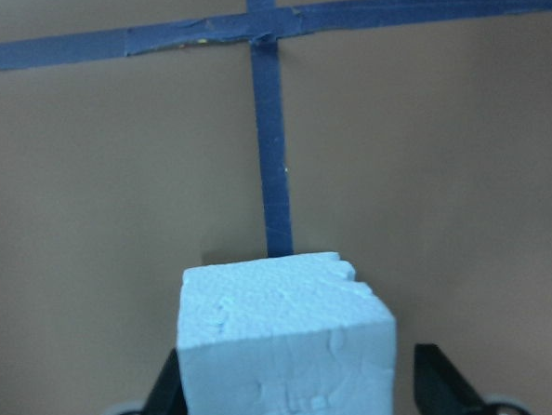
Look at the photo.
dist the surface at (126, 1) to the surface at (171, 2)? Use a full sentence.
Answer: The straight-line distance between the surface at (126, 1) and the surface at (171, 2) is 0.016 meters.
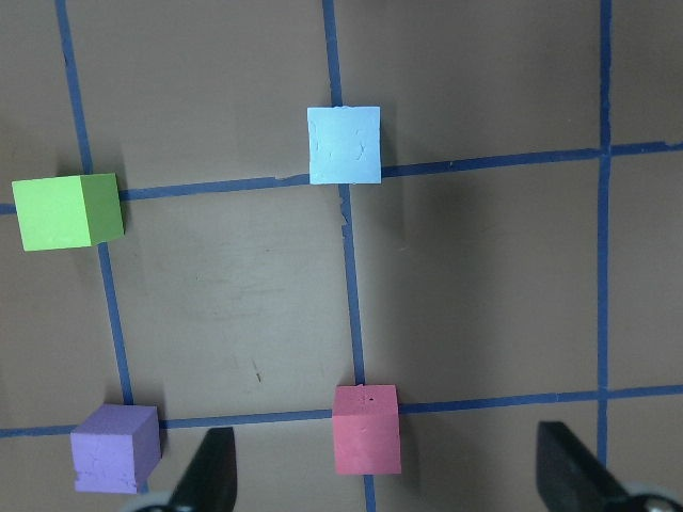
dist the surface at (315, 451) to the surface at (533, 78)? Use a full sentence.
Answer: The straight-line distance between the surface at (315, 451) and the surface at (533, 78) is 0.416 meters.
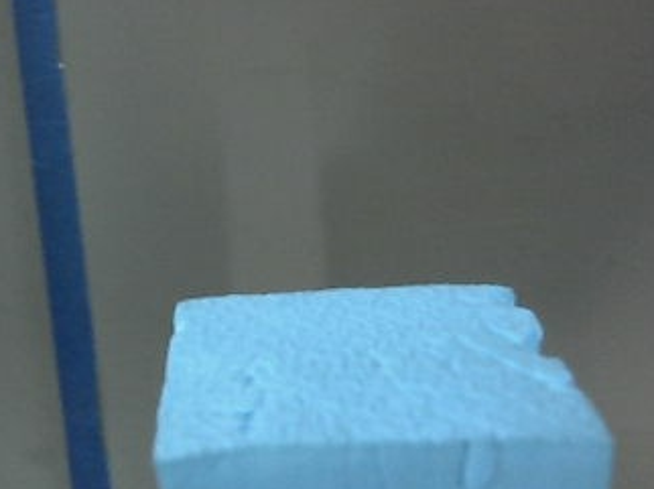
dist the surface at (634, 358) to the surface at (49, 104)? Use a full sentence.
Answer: The straight-line distance between the surface at (634, 358) and the surface at (49, 104) is 0.149 meters.
